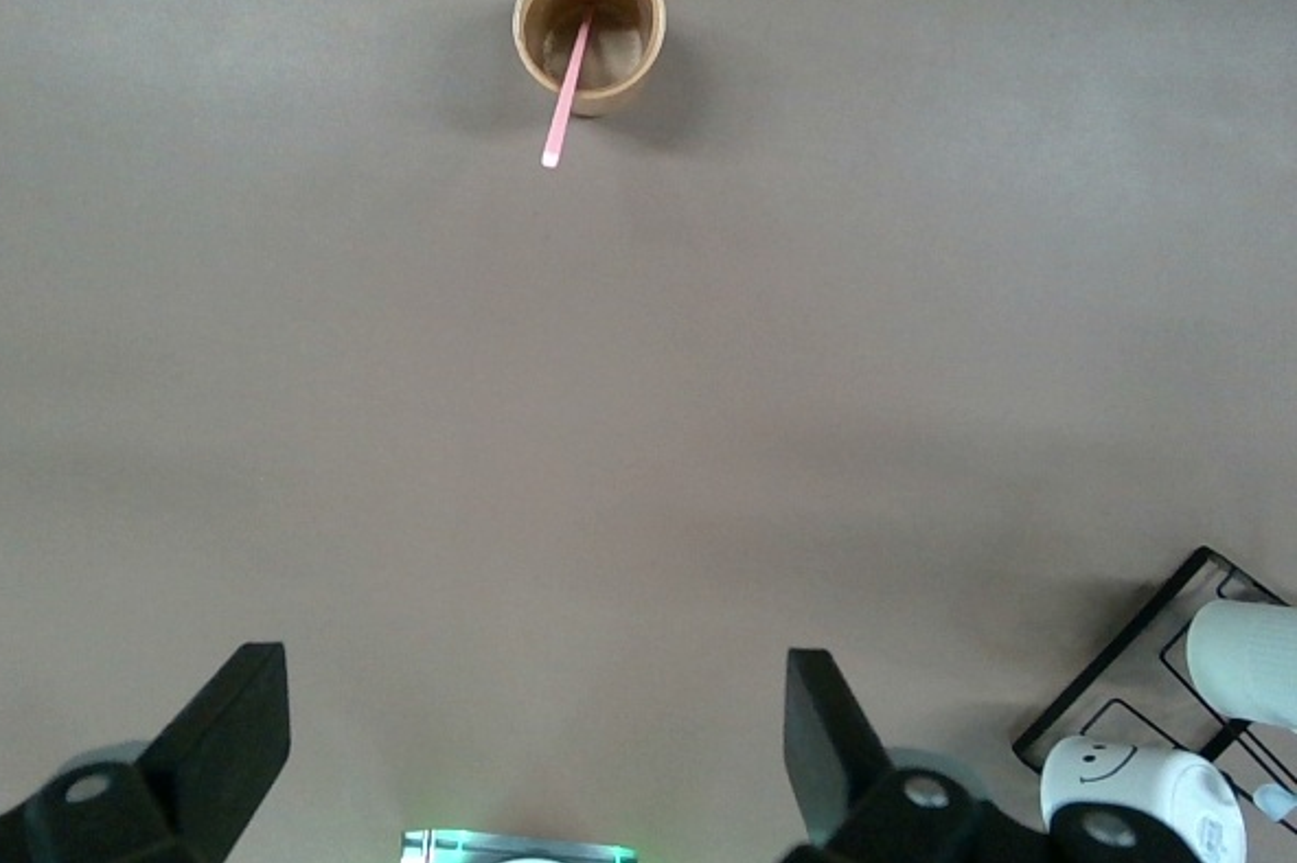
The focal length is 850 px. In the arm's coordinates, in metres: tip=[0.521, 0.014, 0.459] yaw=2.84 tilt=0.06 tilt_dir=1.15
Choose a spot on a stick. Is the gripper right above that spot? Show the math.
Stick: pixel (568, 95)
Spot straight below the gripper: (584, 332)
Gap right in the image ≈ -0.004 m
Gap up in the image ≈ 0.151 m
Image right, in the arm's axes = (cos(yaw), sin(yaw)) = (cos(2.84), sin(2.84)) = (-0.955, 0.297)
Image up, in the arm's axes = (-sin(yaw), cos(yaw)) = (-0.297, -0.955)
Move = gap right × image right + gap up × image up = -0.004 × (-0.955, 0.297) + 0.151 × (-0.297, -0.955) = (-0.041, -0.145) m
New position = tip + move = (0.521, 0.014) + (-0.041, -0.145) = (0.480, -0.131) m
Length of the move = √((-0.041)² + (-0.145)²) = 0.151 m
Lined up (within 0.02 m)? 0.151 ≥ 0.02, so no
